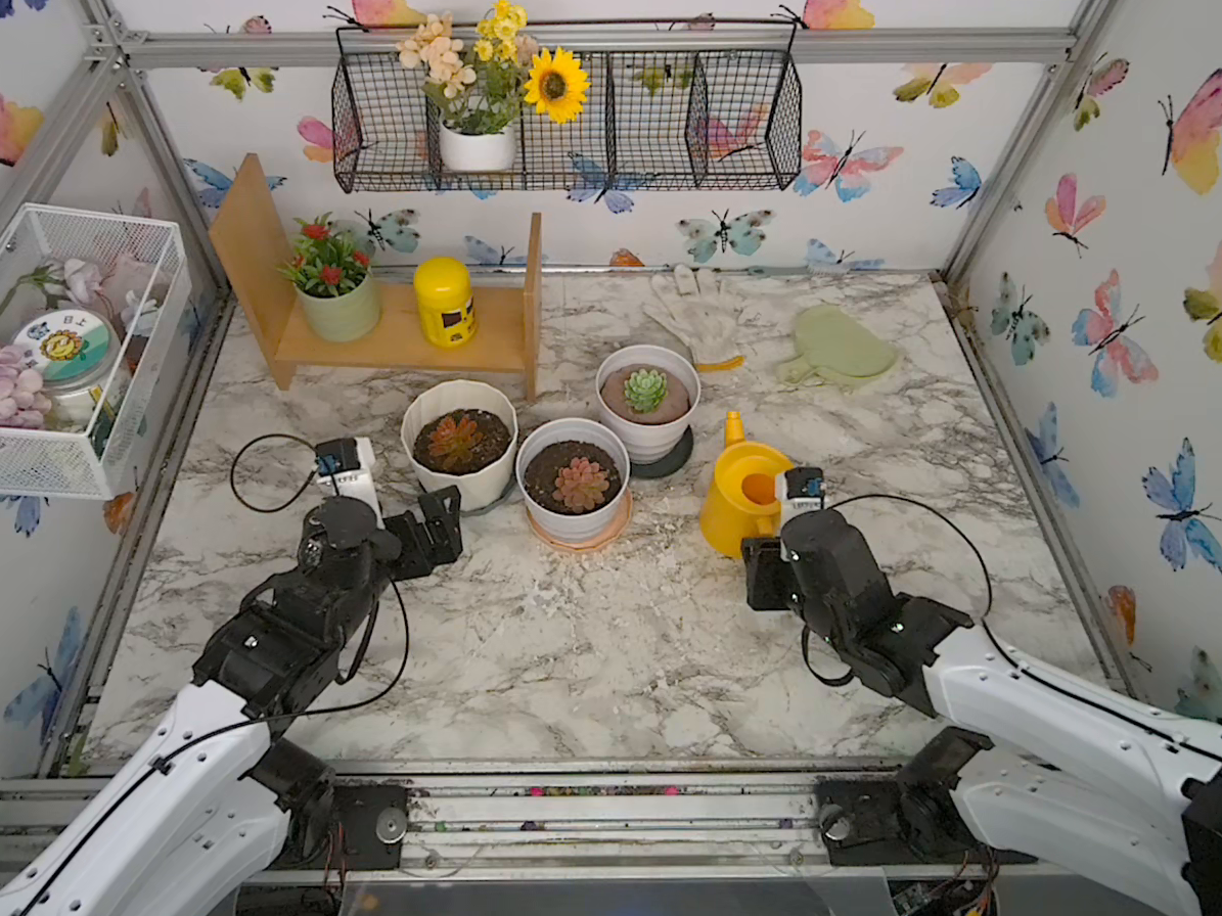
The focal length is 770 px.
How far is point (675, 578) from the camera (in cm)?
92.1
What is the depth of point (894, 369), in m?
1.11
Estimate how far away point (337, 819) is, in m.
0.75
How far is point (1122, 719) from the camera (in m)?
0.49
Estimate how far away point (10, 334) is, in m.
0.67
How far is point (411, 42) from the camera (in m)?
0.86
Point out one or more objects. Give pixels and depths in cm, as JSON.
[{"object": "green pot red flowers", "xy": [338, 299], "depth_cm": 97.4}, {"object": "yellow plastic bottle", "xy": [445, 295], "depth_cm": 98.3}, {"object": "white pot artificial flowers", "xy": [481, 83], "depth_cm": 87.6}]
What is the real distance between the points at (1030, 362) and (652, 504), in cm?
58.6
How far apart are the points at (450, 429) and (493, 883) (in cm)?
45.9
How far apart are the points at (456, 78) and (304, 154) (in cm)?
34.5
